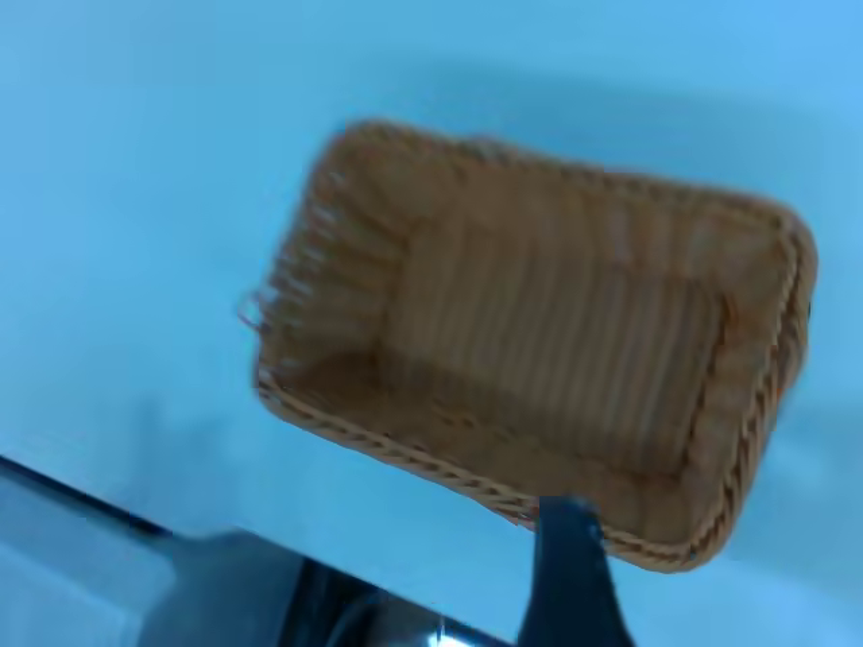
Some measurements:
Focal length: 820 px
would the brown basket be more than 5 inches across
Reply YES or NO. YES
If you measured the brown basket with a tape, what would you get along its longest side? about 12.0 inches
